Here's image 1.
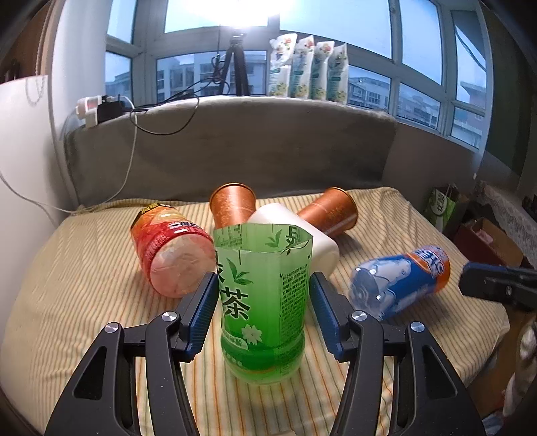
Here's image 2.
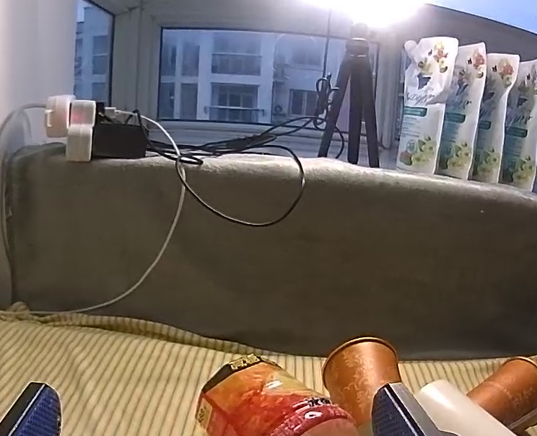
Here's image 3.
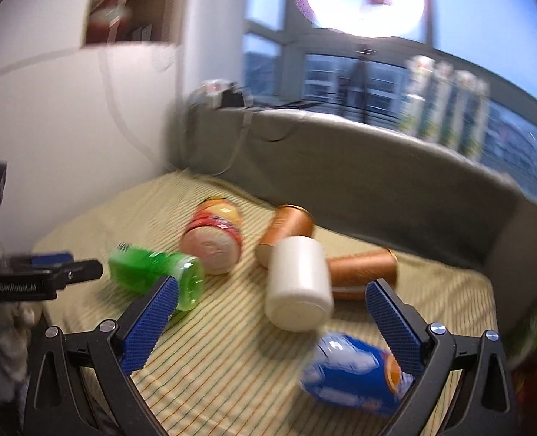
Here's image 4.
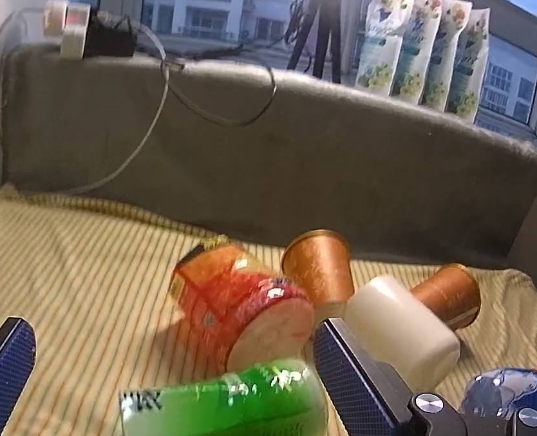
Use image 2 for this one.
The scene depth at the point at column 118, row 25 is 108 centimeters.
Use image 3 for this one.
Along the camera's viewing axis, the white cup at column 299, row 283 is 21 centimeters out.
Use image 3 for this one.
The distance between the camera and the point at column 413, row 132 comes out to 44 centimeters.
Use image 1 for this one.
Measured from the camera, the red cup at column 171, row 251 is 18 centimeters away.
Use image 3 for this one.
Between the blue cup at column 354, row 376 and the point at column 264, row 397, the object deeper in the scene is the point at column 264, row 397.
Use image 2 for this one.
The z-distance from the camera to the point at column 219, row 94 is 124 centimeters.
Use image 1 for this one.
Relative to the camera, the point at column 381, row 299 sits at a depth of 15 centimeters.
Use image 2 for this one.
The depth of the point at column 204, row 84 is 123 centimeters.
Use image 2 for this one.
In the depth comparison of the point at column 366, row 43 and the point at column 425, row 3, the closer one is the point at column 366, row 43.
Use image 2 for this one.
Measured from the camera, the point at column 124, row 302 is 50 centimeters away.
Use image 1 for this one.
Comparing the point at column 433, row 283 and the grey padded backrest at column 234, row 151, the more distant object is the grey padded backrest at column 234, row 151.
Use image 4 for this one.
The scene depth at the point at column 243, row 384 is 21 centimeters.
